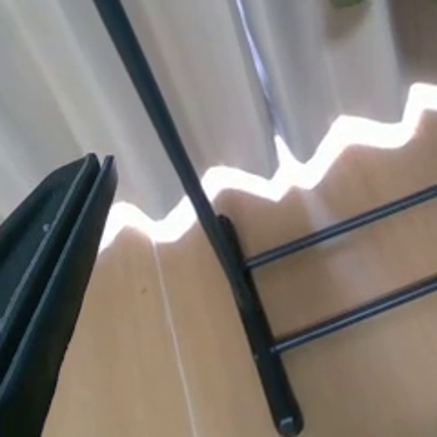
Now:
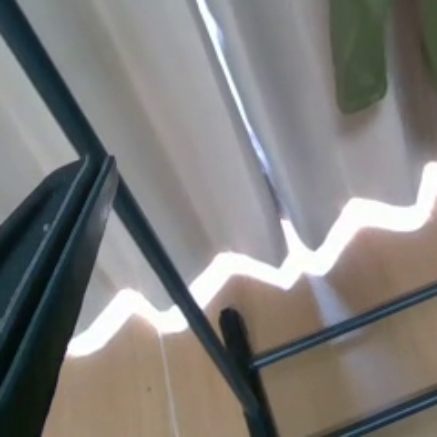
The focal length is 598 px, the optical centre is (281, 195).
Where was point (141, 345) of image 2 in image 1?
[134, 252]
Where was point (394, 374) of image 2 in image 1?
[379, 274]
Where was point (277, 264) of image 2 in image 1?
[269, 177]
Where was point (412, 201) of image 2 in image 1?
[398, 119]
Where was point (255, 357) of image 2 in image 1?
[248, 259]
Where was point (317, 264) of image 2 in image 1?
[306, 178]
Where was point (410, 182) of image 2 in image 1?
[397, 100]
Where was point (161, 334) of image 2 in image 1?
[154, 242]
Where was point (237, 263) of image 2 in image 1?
[229, 176]
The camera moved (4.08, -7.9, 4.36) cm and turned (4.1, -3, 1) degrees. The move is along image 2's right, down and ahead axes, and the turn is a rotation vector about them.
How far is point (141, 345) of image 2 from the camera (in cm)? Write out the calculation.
Match in image 1: (134, 252)
Lens distortion: small
With the camera's turn undone = (134, 252) rotated by (-4.1, 3, -1) degrees = (167, 297)
Disparity in y = 297 − 345 = -48 px
Pixels from centre = 297 − 195 = 102 px
Depth = (focal length × move down − pixels from centre × move ahead) / disparity = (598 × (-7.9) − 102 × 4.36) / (-48) = (-4724.2 − 444.72) / (-48) = -5168.92 / (-48) = 107.7 cm
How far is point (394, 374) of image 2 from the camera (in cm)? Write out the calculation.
Match in image 1: (379, 274)
Lens distortion: small
With the camera's turn undone = (379, 274) rotated by (-4.1, 3, -1) degrees = (415, 317)
Disparity in y = 317 − 374 = -57 px
Pixels from centre = 317 − 195 = 122 px
Depth = (focal length × move down − pixels from centre × move ahead) / disparity = (598 × (-7.9) − 122 × 4.36) / (-57) = (-4724.2 − 531.92) / (-57) = -5256.12 / (-57) = 92.2 cm
